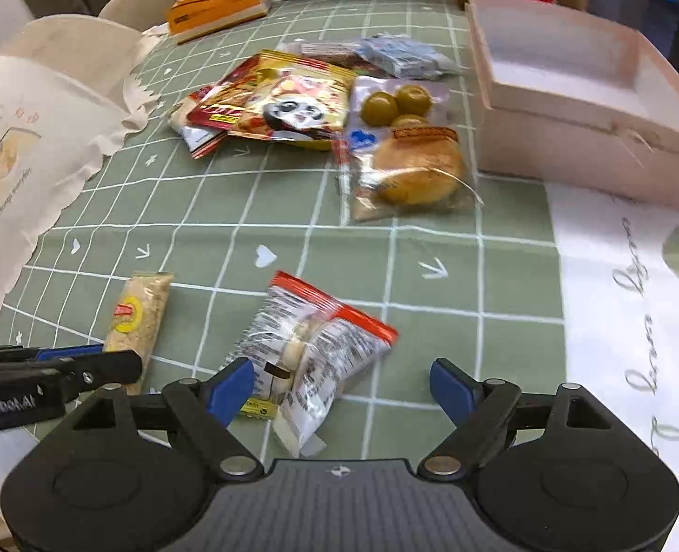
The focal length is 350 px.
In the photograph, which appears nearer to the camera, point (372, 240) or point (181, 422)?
point (181, 422)

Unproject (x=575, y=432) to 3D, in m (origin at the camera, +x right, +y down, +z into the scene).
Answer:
(0.050, 0.033, 0.055)

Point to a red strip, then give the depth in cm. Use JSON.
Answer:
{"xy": [368, 322], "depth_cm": 16.6}

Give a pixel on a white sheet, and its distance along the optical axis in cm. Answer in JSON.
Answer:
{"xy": [625, 292], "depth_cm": 15.4}

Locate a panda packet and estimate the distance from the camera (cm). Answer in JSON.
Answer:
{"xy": [290, 111], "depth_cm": 21.7}

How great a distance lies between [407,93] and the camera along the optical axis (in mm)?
221

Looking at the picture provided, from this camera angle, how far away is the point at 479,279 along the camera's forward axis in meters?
0.175

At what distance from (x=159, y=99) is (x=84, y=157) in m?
0.112

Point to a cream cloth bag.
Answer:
[34, 153]

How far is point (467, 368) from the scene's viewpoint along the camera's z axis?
155mm

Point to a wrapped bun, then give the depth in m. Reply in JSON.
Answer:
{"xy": [411, 171], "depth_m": 0.189}

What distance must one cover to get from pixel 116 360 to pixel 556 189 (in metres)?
0.279

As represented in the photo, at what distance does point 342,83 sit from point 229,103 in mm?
94

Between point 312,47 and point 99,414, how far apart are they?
33.2 centimetres

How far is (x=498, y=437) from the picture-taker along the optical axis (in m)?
0.066

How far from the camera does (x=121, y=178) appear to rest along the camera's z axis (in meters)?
0.279

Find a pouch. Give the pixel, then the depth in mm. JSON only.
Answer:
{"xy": [397, 102], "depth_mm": 224}

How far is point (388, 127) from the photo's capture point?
210 mm

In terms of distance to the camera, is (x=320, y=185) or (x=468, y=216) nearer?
(x=468, y=216)

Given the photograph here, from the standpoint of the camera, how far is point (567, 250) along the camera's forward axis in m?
0.173

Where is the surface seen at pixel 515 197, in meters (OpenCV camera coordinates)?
(0.110, -0.050, 0.194)

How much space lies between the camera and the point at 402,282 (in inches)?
7.13
